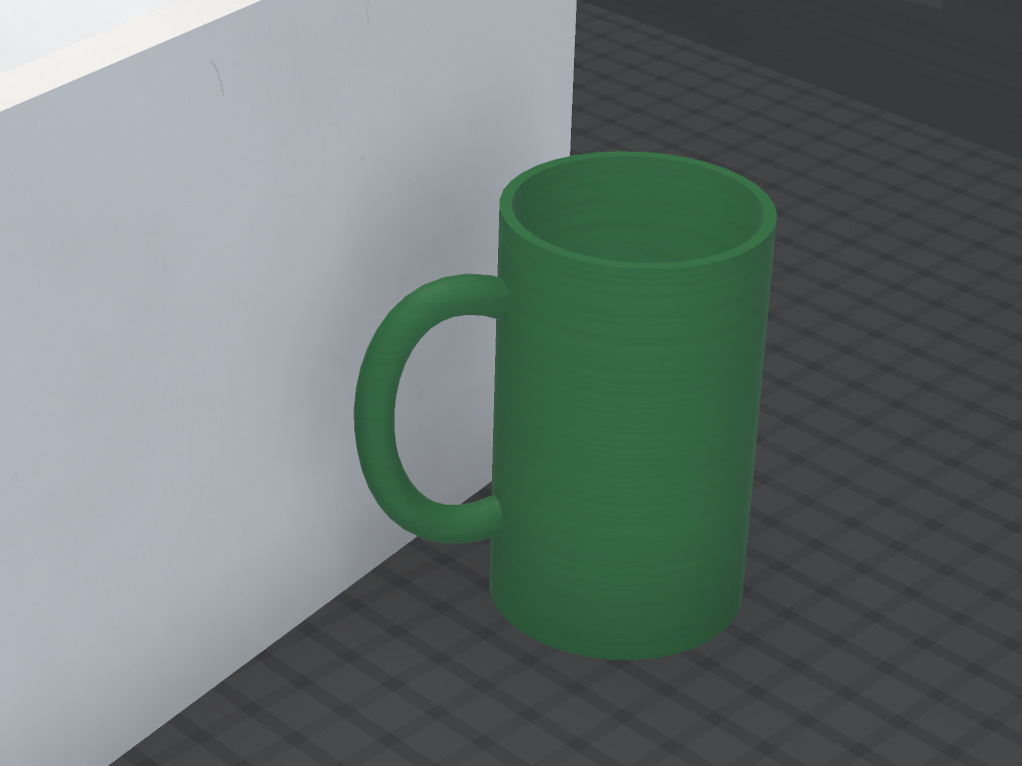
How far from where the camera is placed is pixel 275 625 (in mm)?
596

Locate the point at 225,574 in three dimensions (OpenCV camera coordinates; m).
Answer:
(-0.069, 0.046, 0.570)

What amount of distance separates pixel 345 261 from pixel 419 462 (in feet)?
0.258

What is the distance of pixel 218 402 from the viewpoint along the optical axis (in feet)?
1.793

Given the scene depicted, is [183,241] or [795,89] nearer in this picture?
[183,241]

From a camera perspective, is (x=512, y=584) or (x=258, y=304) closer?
(x=258, y=304)

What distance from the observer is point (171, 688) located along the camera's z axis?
565 millimetres

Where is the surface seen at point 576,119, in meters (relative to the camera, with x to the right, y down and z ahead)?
(0.025, -0.100, 0.899)

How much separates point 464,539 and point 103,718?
0.104 m

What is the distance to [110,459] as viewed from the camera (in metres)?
0.519

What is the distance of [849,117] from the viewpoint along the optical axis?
2.978 ft

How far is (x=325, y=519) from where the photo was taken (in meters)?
0.601

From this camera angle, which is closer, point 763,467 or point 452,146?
point 452,146

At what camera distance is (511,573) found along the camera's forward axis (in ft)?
1.969

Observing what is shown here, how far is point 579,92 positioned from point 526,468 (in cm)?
36.8

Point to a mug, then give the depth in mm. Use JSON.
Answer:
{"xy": [604, 401], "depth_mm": 559}

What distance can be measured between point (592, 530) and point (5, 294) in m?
0.168

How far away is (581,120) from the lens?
35.35 inches
